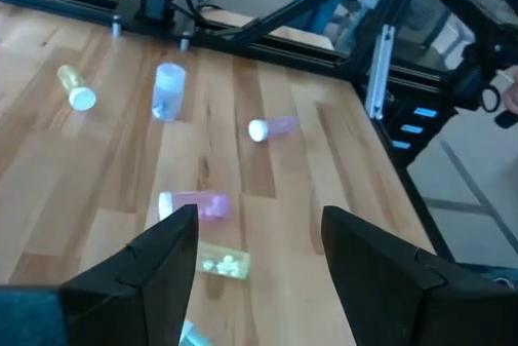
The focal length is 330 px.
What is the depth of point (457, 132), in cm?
241.0
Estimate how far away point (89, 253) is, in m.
0.263
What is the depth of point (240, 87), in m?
0.494
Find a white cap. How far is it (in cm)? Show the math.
Location: (82, 94)
Edge pixels: (69, 99), (95, 99)
Size in the image = 95 - 69 = 26 px
Real size ≈ 2.7 cm
Distance from the camera = focal length · real size / size in the image = 330 · 2.7 / 26 = 34.3 cm
